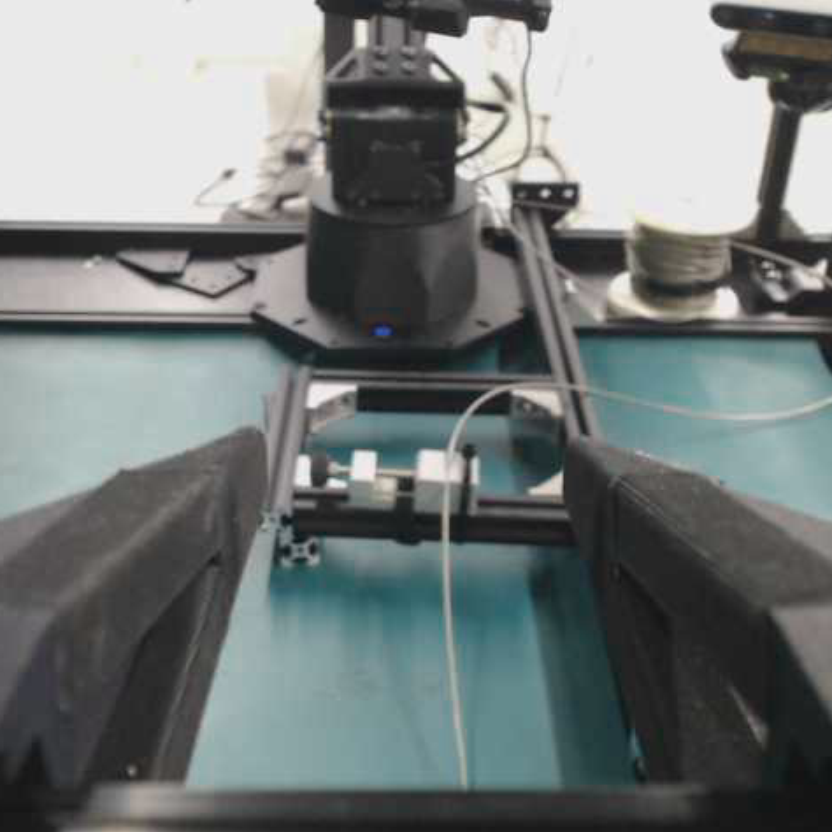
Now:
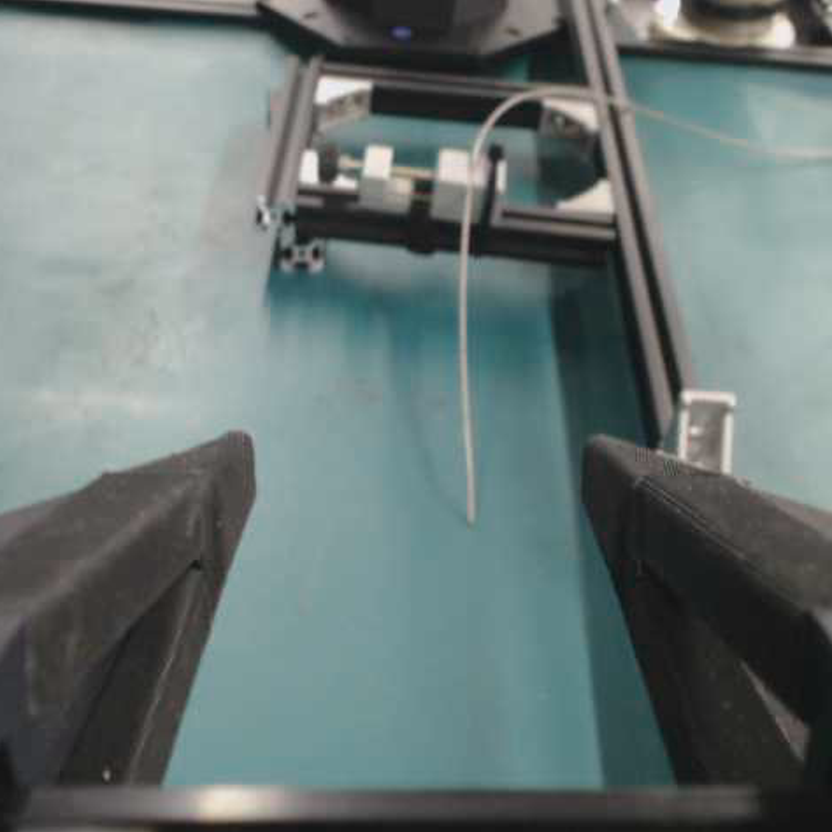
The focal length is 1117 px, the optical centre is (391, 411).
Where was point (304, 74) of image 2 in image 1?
[296, 380]
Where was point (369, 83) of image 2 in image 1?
[355, 385]
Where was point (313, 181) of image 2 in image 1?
[307, 485]
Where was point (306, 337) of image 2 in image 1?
[306, 632]
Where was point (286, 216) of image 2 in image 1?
[284, 519]
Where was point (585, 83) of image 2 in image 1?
[548, 370]
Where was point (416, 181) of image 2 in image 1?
[399, 480]
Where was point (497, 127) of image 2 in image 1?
[472, 417]
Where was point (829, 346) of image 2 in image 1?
hidden
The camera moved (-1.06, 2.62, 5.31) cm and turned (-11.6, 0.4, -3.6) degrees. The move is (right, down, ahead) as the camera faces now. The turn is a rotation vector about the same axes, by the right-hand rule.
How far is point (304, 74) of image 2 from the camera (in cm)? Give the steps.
In image 1: (296, 380)
Lens distortion: small
With the camera's turn undone = (296, 380) rotated by (11.6, -0.4, 3.6) degrees = (295, 143)
Parallax in y = 143 - 74 = 69 px
Pixels from centre = 143 - 411 = -268 px
Depth = (focal length · move down - pixels from centre · move ahead) / parallax = (1117 · 2.62 - (-268) · 5.31) / 69 = (2926.54 - (-1423.08)) / 69 = 4349.62 / 69 = 63.0 cm
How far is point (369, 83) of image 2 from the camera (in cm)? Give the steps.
In image 1: (355, 385)
Lens distortion: small
With the camera's turn undone = (355, 385) rotated by (11.6, -0.4, 3.6) degrees = (355, 152)
Parallax in y = 152 - 83 = 69 px
Pixels from centre = 152 - 411 = -259 px
Depth = (focal length · move down - pixels from centre · move ahead) / parallax = (1117 · 2.62 - (-259) · 5.31) / 69 = (2926.54 - (-1375.29)) / 69 = 4301.83 / 69 = 62.3 cm
